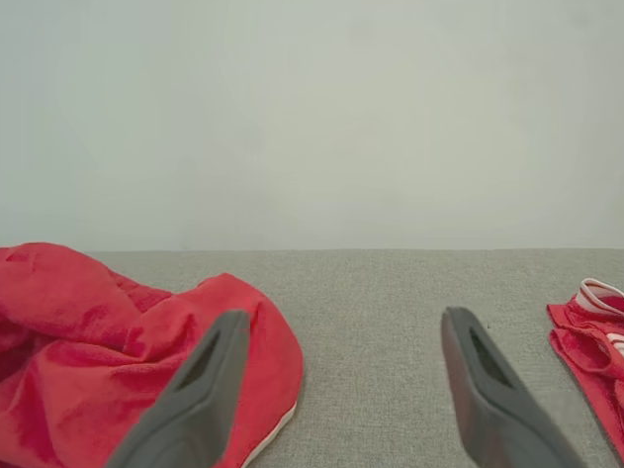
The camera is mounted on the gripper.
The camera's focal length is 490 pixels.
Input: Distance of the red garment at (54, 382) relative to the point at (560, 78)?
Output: approx. 22.7 inches
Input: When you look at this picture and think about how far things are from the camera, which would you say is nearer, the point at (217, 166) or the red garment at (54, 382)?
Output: the red garment at (54, 382)
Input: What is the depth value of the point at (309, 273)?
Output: approx. 16.8 inches
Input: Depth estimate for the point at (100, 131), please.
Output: approx. 26.2 inches
